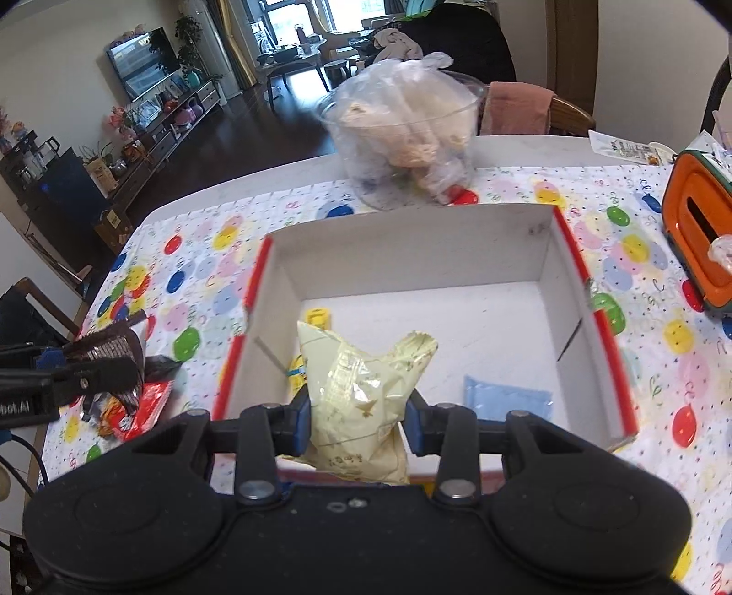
Has pixel (282,114) got more than 600cm of space between it and the camera? Answer: No
What's the camera depth reading for pixel (266,56)? Roughly is fine. Reply in plain English. Answer: It's about 270cm away.
Please report the distance between the lens and pixel (434,233). Roughly is fine. Reply in plain English. Answer: Close to 31cm.
How far away does pixel (472,176) sit from the point where this was shot? Roughly is fine. Reply in plain English. Answer: Roughly 47cm.
Work out how far pixel (134,181) is from the camera's viewpoint. Roughly is fine. Reply in plain English. Answer: That's 222cm.
How far would I have to move to get from pixel (291,102) to pixel (282,114) in a straight line? Roughly is fine. Reply in plain English. Answer: Roughly 34cm in a straight line.
farther from camera: pixel (291,102) than pixel (511,116)? Answer: Yes
I'd like to know the distance between pixel (472,176) and pixel (134,181). Roughly is fine. Reply in plain English. Answer: ~282cm
